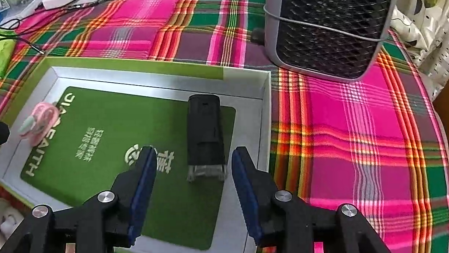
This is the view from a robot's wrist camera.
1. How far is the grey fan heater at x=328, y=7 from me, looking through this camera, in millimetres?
142mm
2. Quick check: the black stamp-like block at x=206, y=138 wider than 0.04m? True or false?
False
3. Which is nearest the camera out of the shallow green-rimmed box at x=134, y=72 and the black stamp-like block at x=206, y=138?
The black stamp-like block
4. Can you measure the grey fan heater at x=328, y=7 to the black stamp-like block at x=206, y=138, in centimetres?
14cm
